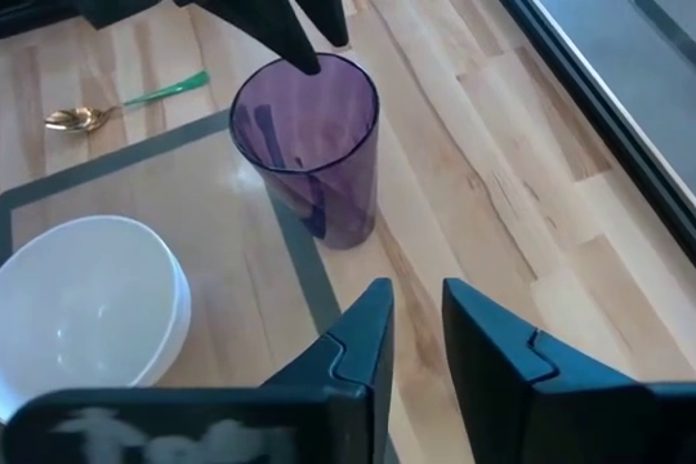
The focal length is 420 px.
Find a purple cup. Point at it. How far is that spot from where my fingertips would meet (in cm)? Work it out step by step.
Where the fingertips would meet: at (426, 301), depth ≈ 10.9 cm
Purple cup: at (303, 116), depth ≈ 28.6 cm
Ahead = object depth - fingertip depth = 28.6 - 10.9 = 17.7 cm
Right of the fingertips ≈ -6.7 cm
Down from the fingertips ≈ -9.6 cm
Total distance = √(ahead² + right² + down²) = √(17.7² + (-6.7)² + (-9.6)²) = 21.2 cm
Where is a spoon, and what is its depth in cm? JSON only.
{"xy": [76, 120], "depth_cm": 44.9}
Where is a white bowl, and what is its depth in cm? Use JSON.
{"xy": [83, 307], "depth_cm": 34.3}
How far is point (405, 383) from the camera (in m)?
0.330
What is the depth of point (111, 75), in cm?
48.0
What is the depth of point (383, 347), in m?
0.076
